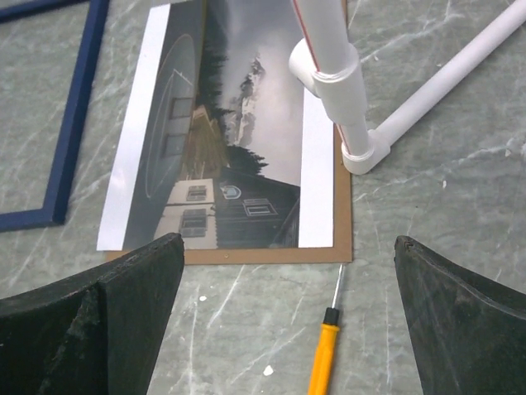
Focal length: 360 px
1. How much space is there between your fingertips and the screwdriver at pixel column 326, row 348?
Estimated at 0.227 metres.
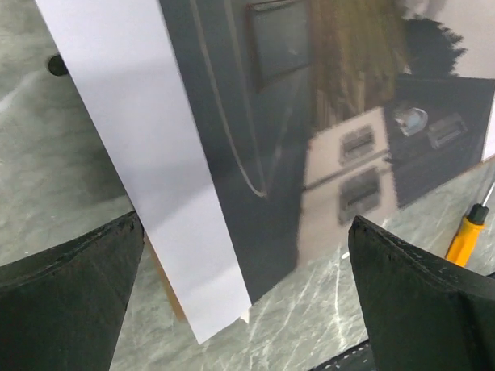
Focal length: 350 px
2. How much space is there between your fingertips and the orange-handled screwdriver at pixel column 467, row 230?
Estimated at 0.268 metres.
